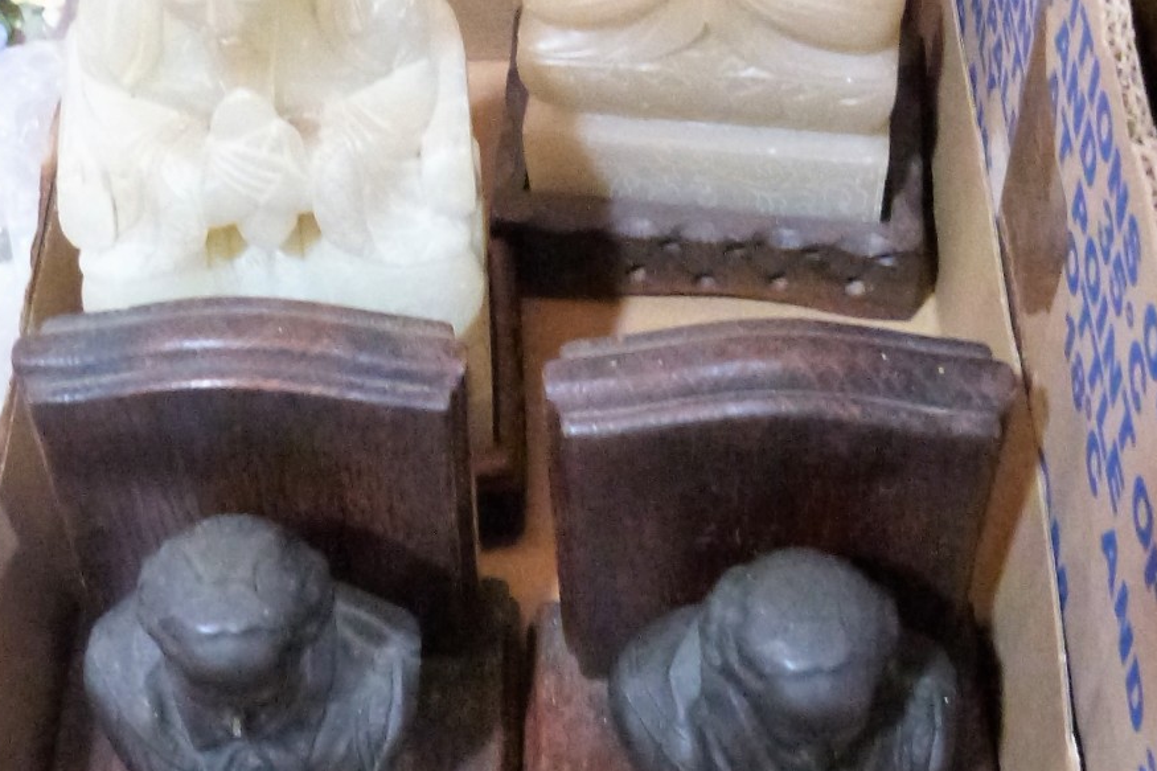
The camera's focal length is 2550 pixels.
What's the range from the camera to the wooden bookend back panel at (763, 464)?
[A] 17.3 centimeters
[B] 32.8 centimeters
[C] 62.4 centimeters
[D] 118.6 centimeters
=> C
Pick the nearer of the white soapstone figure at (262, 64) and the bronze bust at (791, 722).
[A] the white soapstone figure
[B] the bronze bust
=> B
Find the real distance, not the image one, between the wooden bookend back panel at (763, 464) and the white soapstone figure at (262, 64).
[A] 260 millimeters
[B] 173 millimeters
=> B
